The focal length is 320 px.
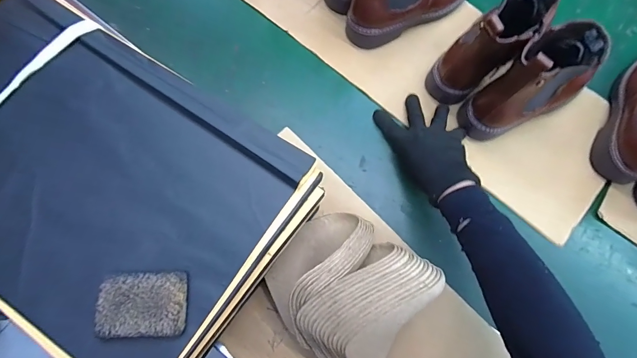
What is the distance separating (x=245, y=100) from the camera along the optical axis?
0.495 meters

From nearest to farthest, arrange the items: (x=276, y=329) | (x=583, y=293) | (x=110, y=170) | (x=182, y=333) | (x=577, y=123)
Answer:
(x=182, y=333) < (x=110, y=170) < (x=276, y=329) < (x=583, y=293) < (x=577, y=123)

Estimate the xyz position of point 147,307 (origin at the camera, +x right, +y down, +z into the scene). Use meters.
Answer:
(-0.138, 0.104, 0.261)

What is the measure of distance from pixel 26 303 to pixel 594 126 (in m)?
0.728

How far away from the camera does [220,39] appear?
1.706 feet

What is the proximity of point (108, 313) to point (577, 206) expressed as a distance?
0.590 m

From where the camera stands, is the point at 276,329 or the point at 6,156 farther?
the point at 276,329

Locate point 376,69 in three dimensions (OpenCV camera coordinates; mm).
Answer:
(91, -174, 512)

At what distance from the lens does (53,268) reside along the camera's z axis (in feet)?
0.920

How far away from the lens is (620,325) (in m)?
0.433

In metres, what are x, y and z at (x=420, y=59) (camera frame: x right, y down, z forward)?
(0.159, -0.188, 0.507)

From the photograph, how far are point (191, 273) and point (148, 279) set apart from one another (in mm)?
33

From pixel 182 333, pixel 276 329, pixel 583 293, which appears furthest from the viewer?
pixel 583 293

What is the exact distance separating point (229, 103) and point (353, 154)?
0.201 m

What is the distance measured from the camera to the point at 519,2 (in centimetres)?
40.4

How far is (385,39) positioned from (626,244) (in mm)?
459

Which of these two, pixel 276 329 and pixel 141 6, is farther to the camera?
pixel 141 6

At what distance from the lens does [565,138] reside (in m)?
0.494

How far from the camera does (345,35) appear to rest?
528 millimetres

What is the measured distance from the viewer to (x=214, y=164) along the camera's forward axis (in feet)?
0.939

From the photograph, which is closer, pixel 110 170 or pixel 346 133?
pixel 110 170

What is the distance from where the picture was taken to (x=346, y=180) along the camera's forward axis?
1.544ft

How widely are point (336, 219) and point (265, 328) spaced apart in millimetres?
159
